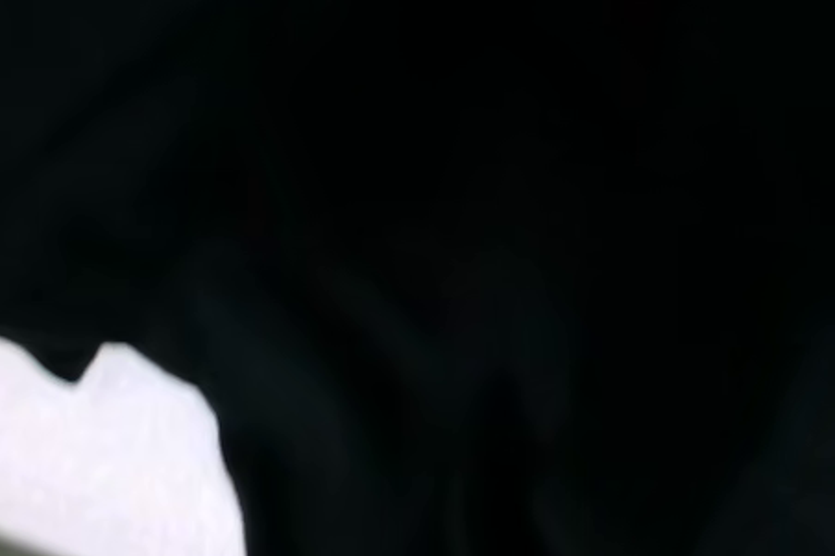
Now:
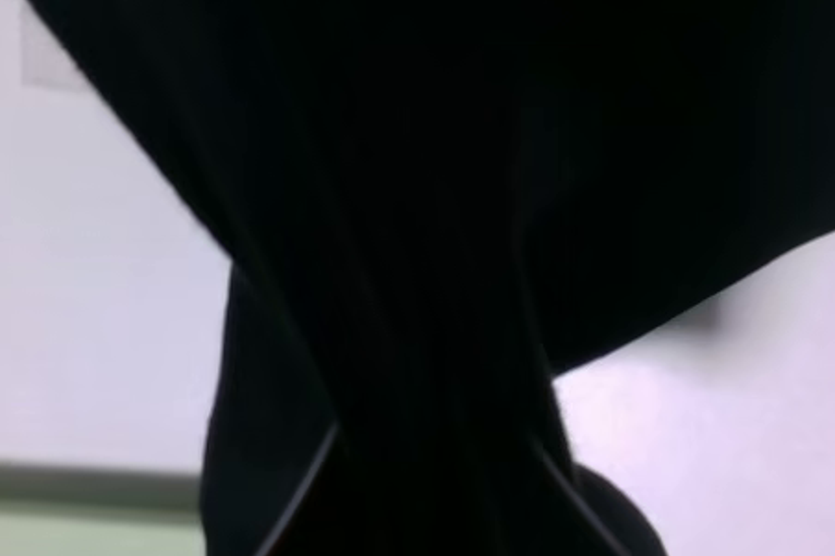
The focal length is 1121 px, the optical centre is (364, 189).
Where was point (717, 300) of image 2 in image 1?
out of view
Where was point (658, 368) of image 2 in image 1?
out of view
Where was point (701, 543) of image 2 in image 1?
out of view
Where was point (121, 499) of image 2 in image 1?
out of view
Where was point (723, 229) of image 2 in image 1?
out of view
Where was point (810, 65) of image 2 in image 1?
out of view
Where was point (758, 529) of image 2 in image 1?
out of view
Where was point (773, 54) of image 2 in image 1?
out of view
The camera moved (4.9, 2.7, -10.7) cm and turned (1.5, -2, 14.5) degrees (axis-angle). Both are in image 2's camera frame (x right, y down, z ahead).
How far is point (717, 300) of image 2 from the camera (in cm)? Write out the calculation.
Match in image 1: out of view, so can't triangulate
Estimated depth ≈ 27.1 cm
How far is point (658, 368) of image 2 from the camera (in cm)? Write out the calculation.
Match in image 1: out of view, so can't triangulate
Estimated depth ≈ 28.1 cm
